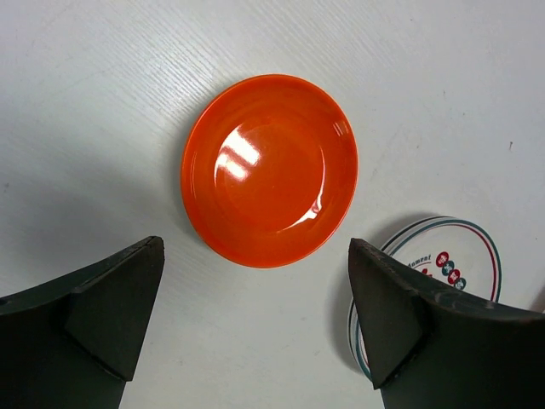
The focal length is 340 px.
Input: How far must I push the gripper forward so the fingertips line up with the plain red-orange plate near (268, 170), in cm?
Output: 11.8 cm.
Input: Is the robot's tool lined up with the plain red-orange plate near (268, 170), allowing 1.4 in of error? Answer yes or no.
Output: No.
